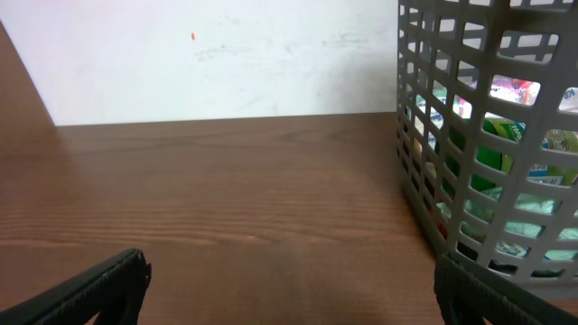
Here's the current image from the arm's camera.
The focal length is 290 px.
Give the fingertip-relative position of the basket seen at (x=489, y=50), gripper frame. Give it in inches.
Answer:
4.2 in to the right, 2.3 in up and 3.8 in forward, gripper frame.
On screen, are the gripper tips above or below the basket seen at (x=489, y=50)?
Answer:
The gripper tips appear below the basket seen at (x=489, y=50) in the image.
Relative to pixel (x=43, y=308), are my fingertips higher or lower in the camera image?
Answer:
In the camera image, the fingertips appear higher than pixel (x=43, y=308).
